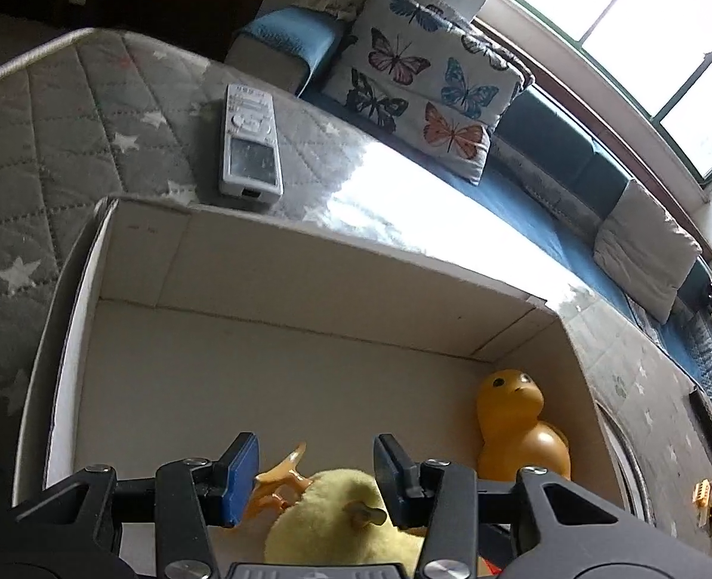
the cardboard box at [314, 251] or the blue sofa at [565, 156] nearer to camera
Going with the cardboard box.
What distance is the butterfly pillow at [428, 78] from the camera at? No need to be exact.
It's roughly 1354 mm from the lens.
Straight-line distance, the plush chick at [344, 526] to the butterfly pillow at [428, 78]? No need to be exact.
The distance is about 1473 mm.
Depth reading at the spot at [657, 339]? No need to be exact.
I'd estimate 1662 mm.
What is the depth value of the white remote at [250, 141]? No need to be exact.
329 mm, roughly.
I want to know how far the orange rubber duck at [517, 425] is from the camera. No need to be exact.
Its depth is about 238 mm.
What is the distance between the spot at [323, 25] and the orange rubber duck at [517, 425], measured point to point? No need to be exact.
Estimated: 1297 mm.
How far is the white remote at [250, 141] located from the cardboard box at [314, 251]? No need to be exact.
approx 174 mm
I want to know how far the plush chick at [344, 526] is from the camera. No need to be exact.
Roughly 132 mm from the viewpoint.
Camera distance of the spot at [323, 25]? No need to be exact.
1175 mm.
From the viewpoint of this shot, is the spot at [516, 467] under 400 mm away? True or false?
true
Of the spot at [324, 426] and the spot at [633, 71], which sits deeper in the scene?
The spot at [633, 71] is the farther one.
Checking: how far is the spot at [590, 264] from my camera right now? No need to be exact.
The depth is 1695 mm.
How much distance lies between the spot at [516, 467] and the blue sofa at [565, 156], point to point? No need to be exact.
Roughly 1813 mm in a straight line.
